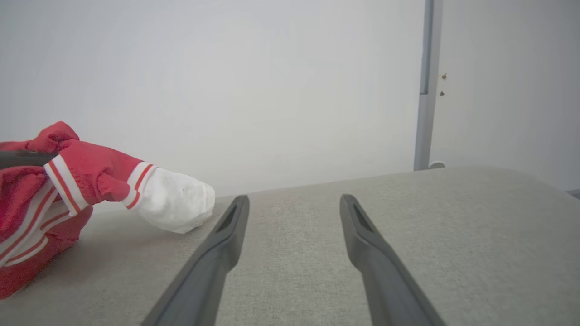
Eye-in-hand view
> The plain pale wall at 226,68 vs the garment at 85,174, which is nearer the lens?
the garment
> the depth at the point at 398,160?
0.557 m
> Estimate depth: the point at 103,74.
0.461 m
